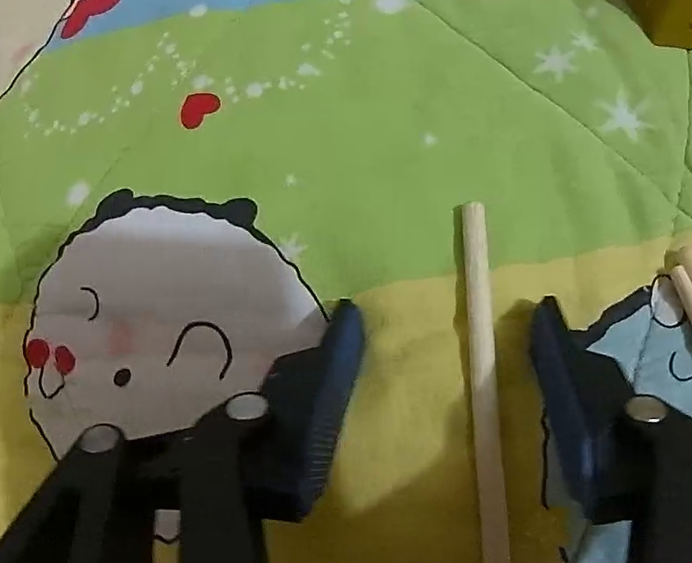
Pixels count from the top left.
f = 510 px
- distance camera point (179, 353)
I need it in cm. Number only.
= 12.6
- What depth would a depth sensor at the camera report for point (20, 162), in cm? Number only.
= 15.8
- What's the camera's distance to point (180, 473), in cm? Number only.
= 7.8
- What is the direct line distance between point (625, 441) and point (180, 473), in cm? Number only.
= 7.2
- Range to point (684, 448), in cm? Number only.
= 6.2
